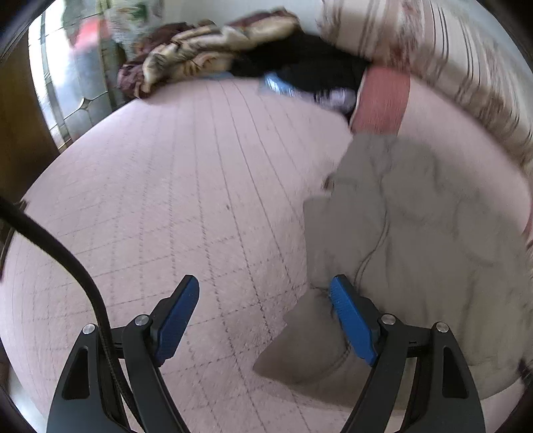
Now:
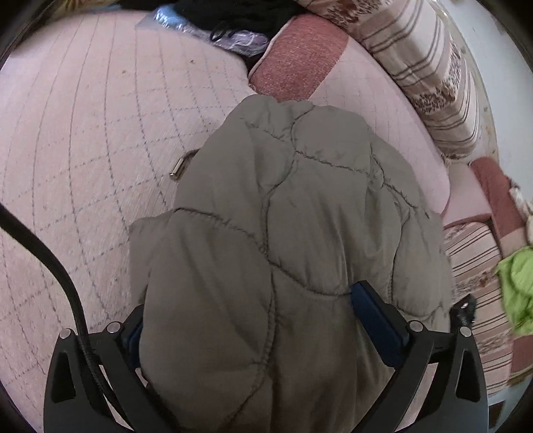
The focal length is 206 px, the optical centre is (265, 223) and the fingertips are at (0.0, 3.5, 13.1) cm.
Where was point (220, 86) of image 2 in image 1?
[333, 136]
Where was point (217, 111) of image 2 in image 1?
[338, 154]
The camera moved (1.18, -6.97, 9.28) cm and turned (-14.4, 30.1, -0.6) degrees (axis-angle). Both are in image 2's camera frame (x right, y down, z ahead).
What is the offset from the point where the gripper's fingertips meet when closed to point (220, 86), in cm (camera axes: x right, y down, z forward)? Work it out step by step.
In image 1: (333, 136)
Lens distortion: too large to triangulate
Depth by eye ≈ 22.9 cm
Right of the camera ≈ -6.0 cm
Down from the camera ≈ -18.6 cm
From the fingertips = (right, down, depth) − fingertips = (-6.0, -18.6, 22.9) − (0.0, 3.5, 13.1) = (-6.0, -22.1, 9.8) cm
Between the fingers? no
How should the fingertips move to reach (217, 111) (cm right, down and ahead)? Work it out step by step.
In image 1: (338, 154)
Lens distortion: too large to triangulate
Depth by eye ≈ 21.0 cm
Right of the camera ≈ -5.6 cm
Down from the camera ≈ -13.1 cm
From the fingertips = (right, down, depth) − fingertips = (-5.6, -13.1, 21.0) − (0.0, 3.5, 13.1) = (-5.6, -16.6, 7.9) cm
Between the fingers? no
